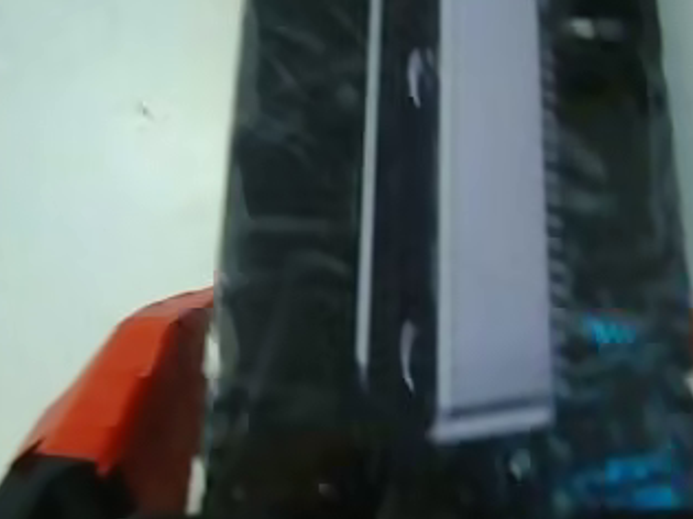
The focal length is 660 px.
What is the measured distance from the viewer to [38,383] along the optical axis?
0.150 m

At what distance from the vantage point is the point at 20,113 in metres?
0.169

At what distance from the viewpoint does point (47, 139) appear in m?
0.165

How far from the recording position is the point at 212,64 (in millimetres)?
157

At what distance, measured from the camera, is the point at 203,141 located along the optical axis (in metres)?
0.153

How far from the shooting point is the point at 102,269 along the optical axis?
152 mm

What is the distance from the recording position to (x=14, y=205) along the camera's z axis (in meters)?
0.163

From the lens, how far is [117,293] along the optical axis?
0.150 meters
